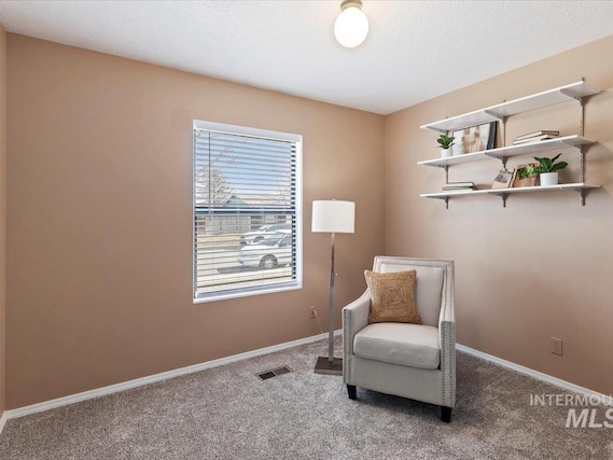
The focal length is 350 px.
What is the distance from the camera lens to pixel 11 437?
210cm

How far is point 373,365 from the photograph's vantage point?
92.0 inches

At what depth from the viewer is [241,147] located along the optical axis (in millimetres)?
3233

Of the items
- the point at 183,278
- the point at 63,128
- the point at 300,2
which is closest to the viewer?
the point at 300,2

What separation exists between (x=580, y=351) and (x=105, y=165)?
3.72 meters

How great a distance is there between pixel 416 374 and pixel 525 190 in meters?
1.61

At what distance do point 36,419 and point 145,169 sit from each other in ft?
5.92

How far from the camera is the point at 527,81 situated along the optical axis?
9.08ft

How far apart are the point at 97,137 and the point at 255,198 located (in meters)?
1.33

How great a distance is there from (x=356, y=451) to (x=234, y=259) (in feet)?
6.19

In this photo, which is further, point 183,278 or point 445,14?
point 183,278

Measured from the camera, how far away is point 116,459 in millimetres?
1902

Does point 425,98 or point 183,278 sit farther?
point 425,98

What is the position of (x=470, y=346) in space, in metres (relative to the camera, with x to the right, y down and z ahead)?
(1.55, 1.10, 3.24)

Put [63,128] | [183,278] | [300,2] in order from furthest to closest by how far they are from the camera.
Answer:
[183,278] > [63,128] > [300,2]

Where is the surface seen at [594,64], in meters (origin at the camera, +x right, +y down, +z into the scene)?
(2.03, -1.17, 2.39)

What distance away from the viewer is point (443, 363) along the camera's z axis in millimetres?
2112

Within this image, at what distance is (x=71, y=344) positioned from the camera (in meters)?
2.50

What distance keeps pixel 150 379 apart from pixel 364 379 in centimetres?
167

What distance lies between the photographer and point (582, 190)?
2435 mm

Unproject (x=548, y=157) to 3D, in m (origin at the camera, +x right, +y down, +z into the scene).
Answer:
(1.89, -0.56, 2.66)

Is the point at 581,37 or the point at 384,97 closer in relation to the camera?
the point at 581,37

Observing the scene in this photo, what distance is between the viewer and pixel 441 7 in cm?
201
